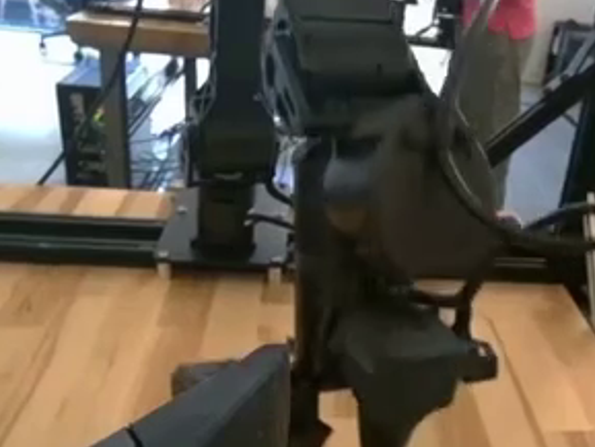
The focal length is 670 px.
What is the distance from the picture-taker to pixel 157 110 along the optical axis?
299.4 centimetres

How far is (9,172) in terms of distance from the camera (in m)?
2.984

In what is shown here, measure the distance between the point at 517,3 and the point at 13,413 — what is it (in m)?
1.833

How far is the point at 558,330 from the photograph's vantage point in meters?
0.604

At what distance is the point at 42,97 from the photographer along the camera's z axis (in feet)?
12.828

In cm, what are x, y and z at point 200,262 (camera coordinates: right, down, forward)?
(-9.1, 3.9, 66.5)

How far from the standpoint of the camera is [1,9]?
160.31 inches

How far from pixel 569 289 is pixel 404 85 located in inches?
17.17

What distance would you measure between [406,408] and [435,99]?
5.41 inches

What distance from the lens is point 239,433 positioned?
8.1 centimetres

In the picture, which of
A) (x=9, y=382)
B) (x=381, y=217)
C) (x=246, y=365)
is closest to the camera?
(x=246, y=365)

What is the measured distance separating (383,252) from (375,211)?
0.017 m

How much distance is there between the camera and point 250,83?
24.11 inches

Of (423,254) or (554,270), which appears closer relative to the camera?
(423,254)

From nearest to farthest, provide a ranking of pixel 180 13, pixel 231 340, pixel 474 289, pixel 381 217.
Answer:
pixel 381 217 → pixel 474 289 → pixel 231 340 → pixel 180 13

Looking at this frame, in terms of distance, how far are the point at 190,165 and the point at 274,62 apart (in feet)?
1.038

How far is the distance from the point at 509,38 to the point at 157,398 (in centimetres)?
177.0

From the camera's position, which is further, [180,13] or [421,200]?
[180,13]

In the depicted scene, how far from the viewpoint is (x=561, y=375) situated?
540 millimetres

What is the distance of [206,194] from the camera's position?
66.9cm

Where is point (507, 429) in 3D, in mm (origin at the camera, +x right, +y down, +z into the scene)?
(158, 156, 480)

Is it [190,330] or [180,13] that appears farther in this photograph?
[180,13]

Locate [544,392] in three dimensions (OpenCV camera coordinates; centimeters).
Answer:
(20.3, 13.9, 52.0)
